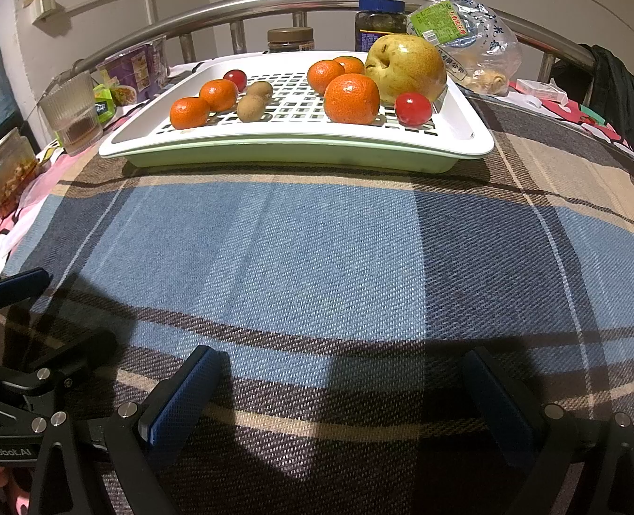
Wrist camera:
Operator: How far off is pixel (530, 136) from whoever took this picture?
Robot: 230 mm
Operator: What's the distance from my viewpoint to pixel (103, 228)?
Robot: 172 mm
Operator: Which one's nearer, pixel (355, 343) or pixel (170, 274)?
Robot: pixel (355, 343)
